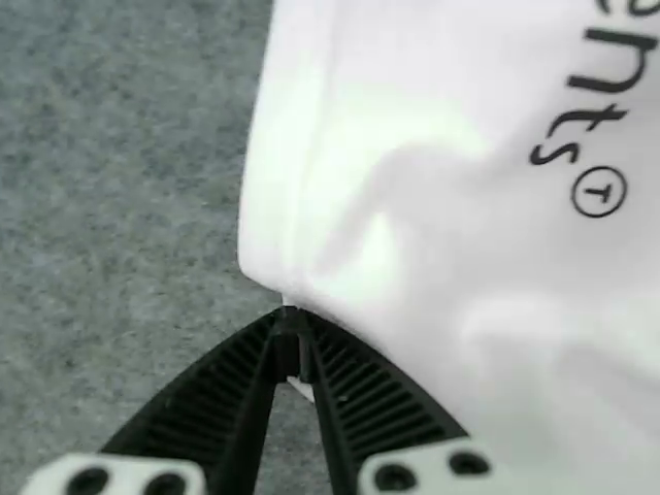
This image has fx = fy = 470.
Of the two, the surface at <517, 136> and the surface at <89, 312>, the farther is the surface at <89, 312>.
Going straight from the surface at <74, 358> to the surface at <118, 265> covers 3.1 cm.
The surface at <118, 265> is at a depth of 13.0 cm.
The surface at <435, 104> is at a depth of 11.2 cm.
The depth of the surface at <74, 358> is 13.5 cm.
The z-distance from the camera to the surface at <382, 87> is 11.5 cm.
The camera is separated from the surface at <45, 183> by 12.8 cm.
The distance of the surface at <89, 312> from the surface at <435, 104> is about 10.8 cm.
